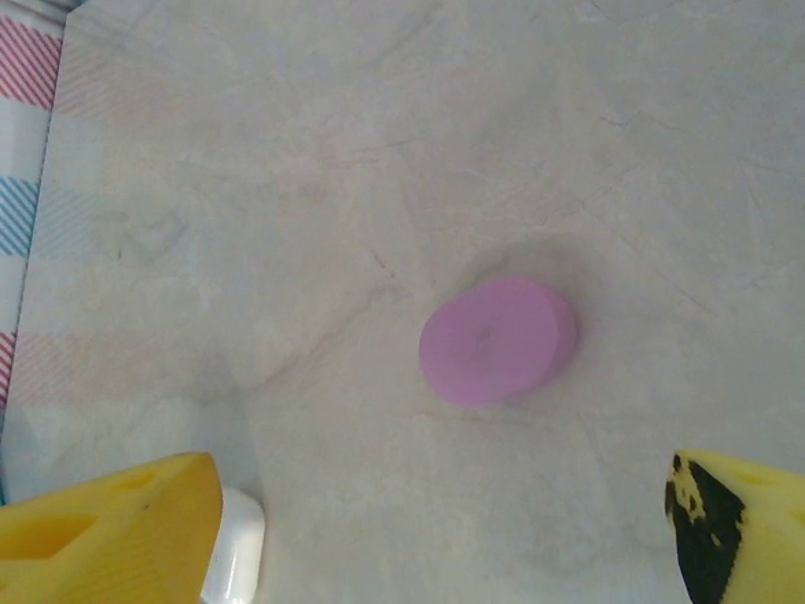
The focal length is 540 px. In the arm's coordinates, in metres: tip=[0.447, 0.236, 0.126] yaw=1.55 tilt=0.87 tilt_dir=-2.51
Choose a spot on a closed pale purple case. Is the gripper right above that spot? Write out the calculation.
Closed pale purple case: pixel (496, 338)
Where the gripper would land: (634, 430)
Error right in the image ≈ -0.038 m
Error up in the image ≈ 0.032 m
Image right, in the arm's axes = (cos(yaw), sin(yaw)) = (cos(1.55), sin(1.55)) = (0.021, 1.000)
Image up, in the arm's axes = (-sin(yaw), cos(yaw)) = (-1.000, 0.021)
Move = error right × image right + error up × image up = -0.038 × (0.021, 1.000) + 0.032 × (-1.000, 0.021) = (-0.033, -0.037) m
Target = tip + move = (0.447, 0.236) + (-0.033, -0.037) = (0.414, 0.199) m
Distance to move = √((-0.033)² + (-0.037)²) = 0.050 m
Lined up (within 0.02 m)? 0.050 ≥ 0.02, so no
